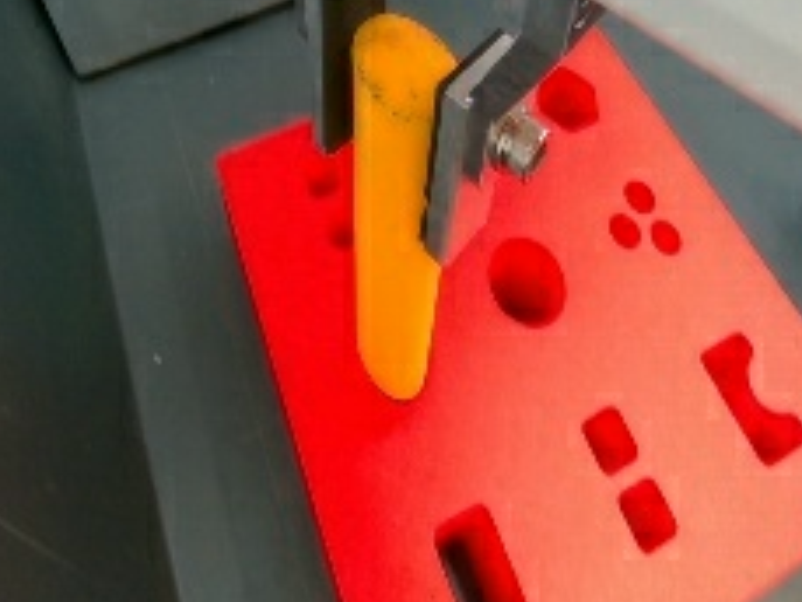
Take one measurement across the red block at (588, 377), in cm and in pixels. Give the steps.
Real span ≈ 22.9 cm
Endpoints: (302, 465), (795, 315)
Span in the image = sqrt((795 - 302)^2 + (465 - 315)^2) = 515 px
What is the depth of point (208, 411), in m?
0.274
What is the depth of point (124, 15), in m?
0.353
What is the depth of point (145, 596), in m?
0.222
